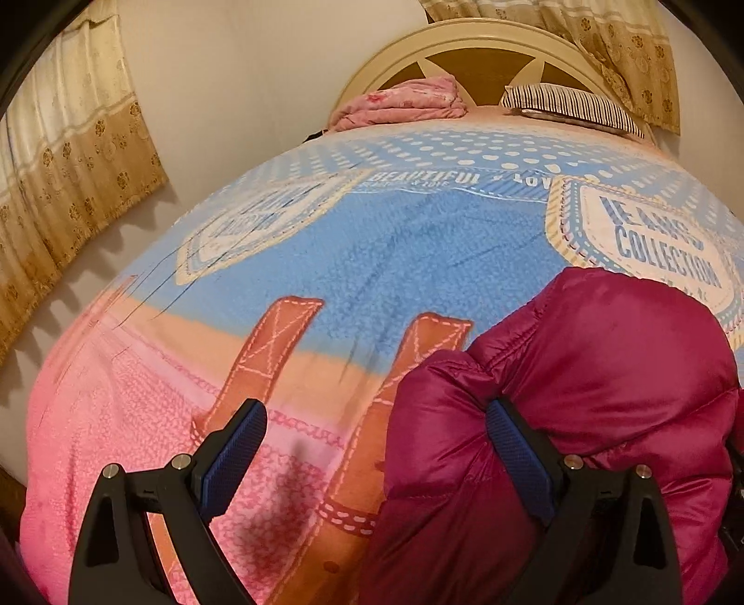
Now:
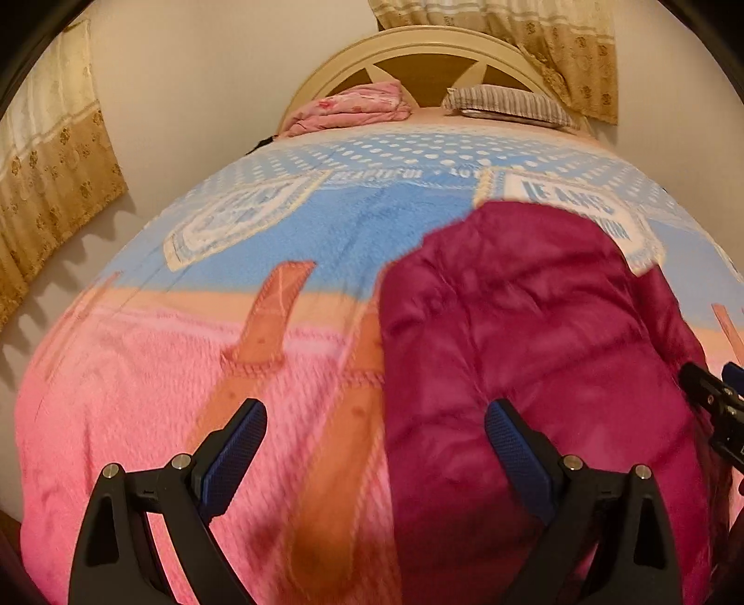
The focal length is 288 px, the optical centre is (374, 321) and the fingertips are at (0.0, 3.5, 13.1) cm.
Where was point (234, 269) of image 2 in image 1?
[232, 296]
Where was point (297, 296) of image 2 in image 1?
[291, 352]
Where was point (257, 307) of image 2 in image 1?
[242, 360]
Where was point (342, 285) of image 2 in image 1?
[351, 343]
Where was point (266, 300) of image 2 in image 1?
[254, 351]
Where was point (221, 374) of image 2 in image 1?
[188, 444]
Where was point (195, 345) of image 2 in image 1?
[170, 396]
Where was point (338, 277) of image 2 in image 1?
[348, 329]
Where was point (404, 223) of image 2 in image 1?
[452, 247]
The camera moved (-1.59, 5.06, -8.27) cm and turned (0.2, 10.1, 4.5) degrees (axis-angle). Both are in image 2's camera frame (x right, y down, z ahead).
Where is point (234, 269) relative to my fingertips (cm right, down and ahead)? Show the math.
Match in image 1: (232, 296)
Lens distortion: noticeable, but triangulation still works here
Without the rotation = (232, 296) rotated by (-0.2, -10.1, -4.5) degrees = (160, 309)
Shift in x = 160 - 234 = -74 px
Pixels from centre = 160 - 374 = -214 px
Depth = (focal length * move right - pixels from centre * move ahead) / shift = (288 * (-1.59) - (-214) * (-8.27)) / (-74) = (-457.92 - 1769.78) / (-74) = -2227.7 / (-74) = 30.1 cm
Right of the camera ~ -16.3 cm
Down from the camera ~ -6.0 cm
Offset = (right, down, depth) - fingertips = (-16.3, -6.0, 30.1) - (0.0, 3.5, 13.1) = (-16.3, -9.5, 17.0) cm
Would the fingertips close on that exact spot? no
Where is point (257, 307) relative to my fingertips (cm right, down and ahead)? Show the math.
Match in image 1: (242, 360)
Lens distortion: small
Without the rotation = (242, 360) rotated by (-0.2, -10.1, -4.5) degrees = (178, 379)
Shift in x = 178 - 257 = -79 px
Pixels from centre = 178 - 374 = -196 px
Depth = (focal length * move right - pixels from centre * move ahead) / shift = (288 * (-1.59) - (-196) * (-8.27)) / (-79) = (-457.92 - 1620.92) / (-79) = -2078.84 / (-79) = 26.3 cm
Right of the camera ~ -11.4 cm
Down from the camera ~ -1.3 cm
Offset = (right, down, depth) - fingertips = (-11.4, -1.3, 26.3) - (0.0, 3.5, 13.1) = (-11.4, -4.8, 13.2) cm
Would the fingertips close on that exact spot? no
